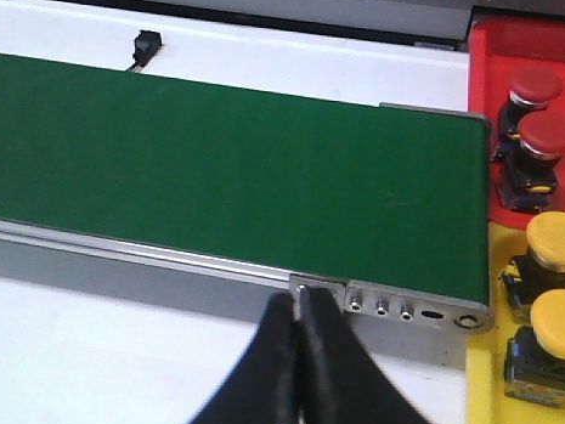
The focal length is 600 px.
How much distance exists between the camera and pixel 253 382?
8.2cm

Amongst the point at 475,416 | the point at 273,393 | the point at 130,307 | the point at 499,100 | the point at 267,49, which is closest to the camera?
the point at 273,393

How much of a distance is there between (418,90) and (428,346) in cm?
25.3

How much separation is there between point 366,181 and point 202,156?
0.11 meters

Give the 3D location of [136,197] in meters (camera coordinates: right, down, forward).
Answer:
(-0.091, -0.009, 0.377)

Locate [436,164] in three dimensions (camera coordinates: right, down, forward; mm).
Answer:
(101, -31, 387)

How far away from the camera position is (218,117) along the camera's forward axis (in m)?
0.42

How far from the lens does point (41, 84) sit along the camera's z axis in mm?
448

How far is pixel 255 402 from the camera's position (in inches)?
3.06

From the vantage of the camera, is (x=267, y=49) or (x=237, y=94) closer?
(x=237, y=94)

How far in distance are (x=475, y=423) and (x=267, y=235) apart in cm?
15.3

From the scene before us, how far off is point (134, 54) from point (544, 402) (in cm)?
45.1

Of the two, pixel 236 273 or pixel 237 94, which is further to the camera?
pixel 237 94

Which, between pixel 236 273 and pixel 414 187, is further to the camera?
pixel 414 187

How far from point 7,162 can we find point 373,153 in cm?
24.1

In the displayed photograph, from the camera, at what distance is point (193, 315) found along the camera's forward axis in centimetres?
40.4

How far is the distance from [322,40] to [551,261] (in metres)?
0.34

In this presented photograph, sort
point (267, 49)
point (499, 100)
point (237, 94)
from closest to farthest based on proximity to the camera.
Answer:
point (237, 94) → point (499, 100) → point (267, 49)

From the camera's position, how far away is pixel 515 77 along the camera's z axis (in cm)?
42.7

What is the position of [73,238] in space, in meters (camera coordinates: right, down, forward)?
(-0.124, 0.016, 0.362)

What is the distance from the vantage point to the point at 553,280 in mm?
349

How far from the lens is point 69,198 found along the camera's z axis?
37.8 centimetres

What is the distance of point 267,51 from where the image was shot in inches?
22.86
